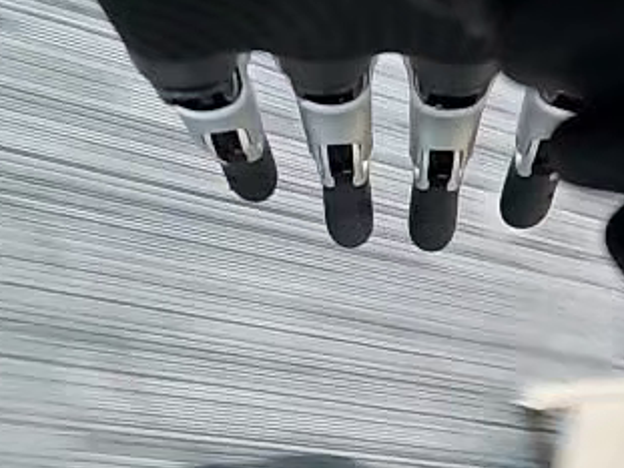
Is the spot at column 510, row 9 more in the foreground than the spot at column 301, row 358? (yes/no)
yes
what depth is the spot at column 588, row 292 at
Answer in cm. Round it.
roughly 59 centimetres
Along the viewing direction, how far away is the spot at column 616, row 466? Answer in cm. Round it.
roughly 46 centimetres
